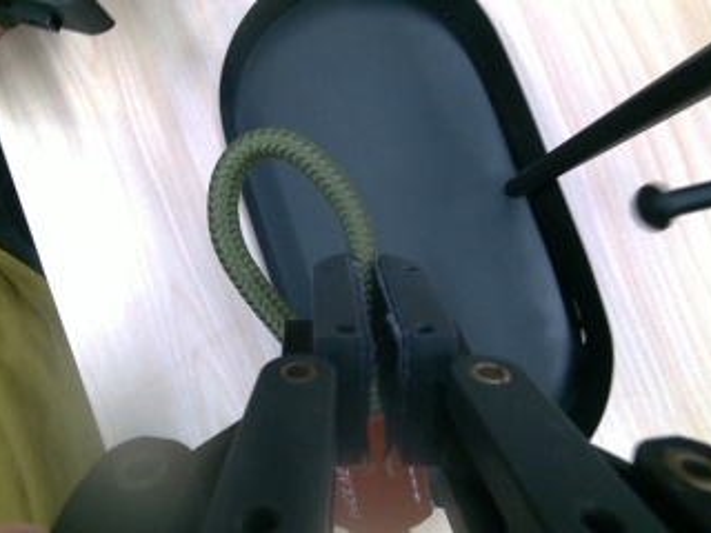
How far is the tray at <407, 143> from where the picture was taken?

278 mm

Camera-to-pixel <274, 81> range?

278 mm

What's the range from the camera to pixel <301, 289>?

274 mm

